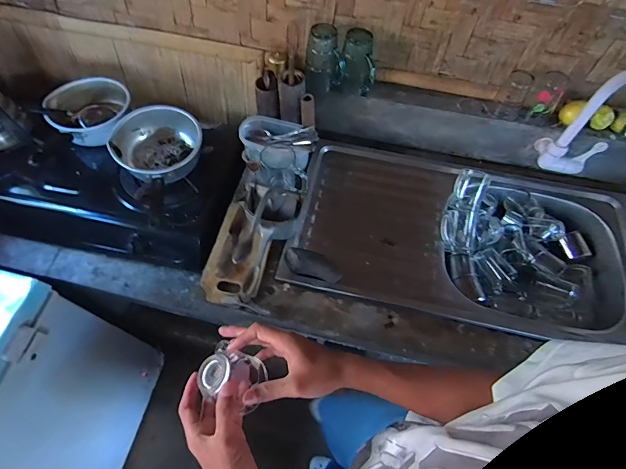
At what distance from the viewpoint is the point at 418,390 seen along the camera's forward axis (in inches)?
17.53

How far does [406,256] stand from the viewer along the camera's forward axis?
2.541ft

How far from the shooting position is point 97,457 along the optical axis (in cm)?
118.1

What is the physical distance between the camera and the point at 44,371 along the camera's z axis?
824 mm

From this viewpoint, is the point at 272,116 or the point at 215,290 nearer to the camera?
the point at 215,290

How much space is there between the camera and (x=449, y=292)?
0.744 m

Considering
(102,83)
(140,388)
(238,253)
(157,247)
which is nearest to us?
(238,253)

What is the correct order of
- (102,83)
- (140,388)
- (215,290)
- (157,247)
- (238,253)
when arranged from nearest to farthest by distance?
(238,253)
(215,290)
(157,247)
(102,83)
(140,388)

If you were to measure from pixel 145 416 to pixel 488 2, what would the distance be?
1.657m

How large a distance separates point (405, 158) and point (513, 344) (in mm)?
489

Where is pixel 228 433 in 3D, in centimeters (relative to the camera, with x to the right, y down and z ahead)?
(-9.2, 21.7, 39.5)

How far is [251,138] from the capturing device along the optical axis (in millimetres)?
873

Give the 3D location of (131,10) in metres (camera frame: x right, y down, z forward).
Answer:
(-0.440, -0.546, 0.879)

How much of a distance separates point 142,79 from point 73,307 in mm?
629

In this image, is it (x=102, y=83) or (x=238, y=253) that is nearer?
(x=238, y=253)

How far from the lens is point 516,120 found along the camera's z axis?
2.757 ft

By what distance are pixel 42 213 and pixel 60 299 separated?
0.221 metres

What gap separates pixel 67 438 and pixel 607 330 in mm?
1398

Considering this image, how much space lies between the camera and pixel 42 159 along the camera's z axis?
2.953 ft

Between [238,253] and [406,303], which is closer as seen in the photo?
[238,253]

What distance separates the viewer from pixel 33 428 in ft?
2.907

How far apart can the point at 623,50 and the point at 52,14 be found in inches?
51.05

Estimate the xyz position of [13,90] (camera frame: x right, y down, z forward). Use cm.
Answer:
(-98.5, -47.4, 118.3)
